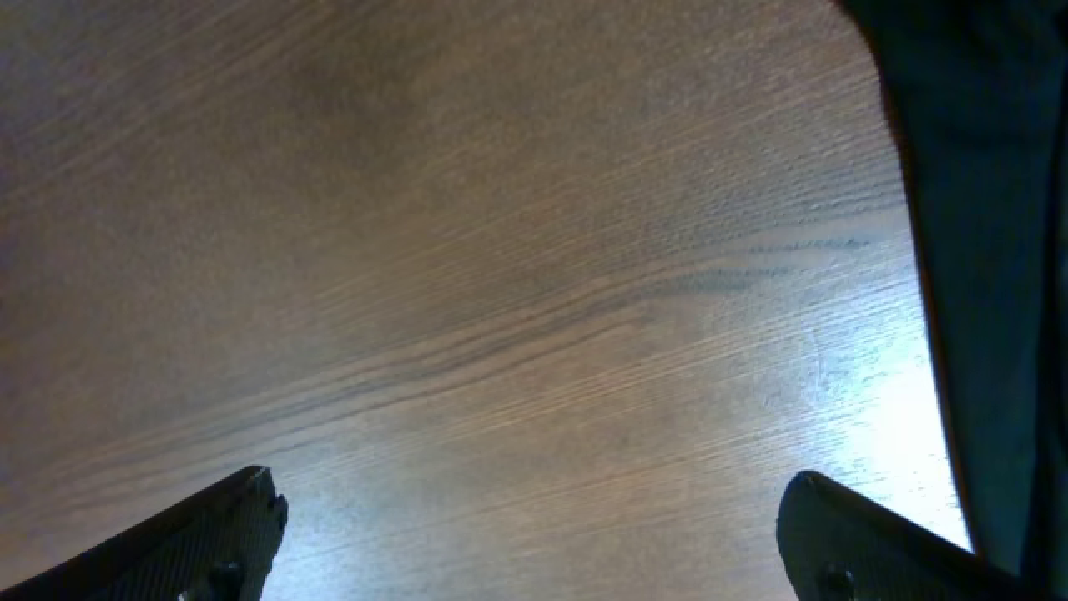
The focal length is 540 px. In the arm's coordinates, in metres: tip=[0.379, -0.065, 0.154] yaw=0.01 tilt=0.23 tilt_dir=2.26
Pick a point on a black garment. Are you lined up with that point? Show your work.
Black garment: at (970, 55)
Where the gripper would land: (582, 287)
Offset right in the picture ≈ 0.140 m
Offset up in the picture ≈ 0.096 m
Picture right, in the arm's axes = (cos(yaw), sin(yaw)) = (cos(0.01), sin(0.01)) = (1.000, 0.010)
Picture up, in the arm's axes = (-sin(yaw), cos(yaw)) = (-0.010, 1.000)
Move = offset right * picture right + offset up * picture up = 0.140 * (1.000, 0.010) + 0.096 * (-0.010, 1.000) = (0.139, 0.097) m
New position = tip + move = (0.379, -0.065) + (0.139, 0.097) = (0.518, 0.032) m
Length of the move = sqrt(0.139^2 + 0.097^2) = 0.169 m
Lined up (within 0.02 m)? 0.169 >= 0.02, so no
